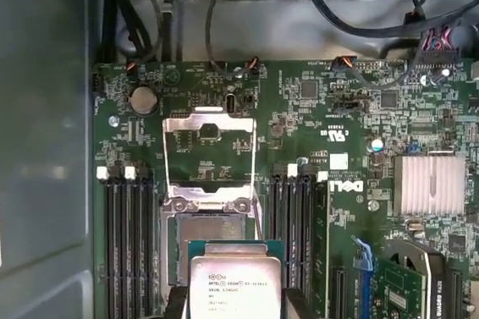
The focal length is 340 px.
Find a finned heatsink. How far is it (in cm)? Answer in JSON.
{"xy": [429, 182], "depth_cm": 23.3}
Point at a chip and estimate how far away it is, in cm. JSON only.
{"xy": [308, 87], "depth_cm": 24.5}
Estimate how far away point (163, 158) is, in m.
0.252
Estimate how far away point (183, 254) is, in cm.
24.8
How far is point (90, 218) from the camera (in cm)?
25.2
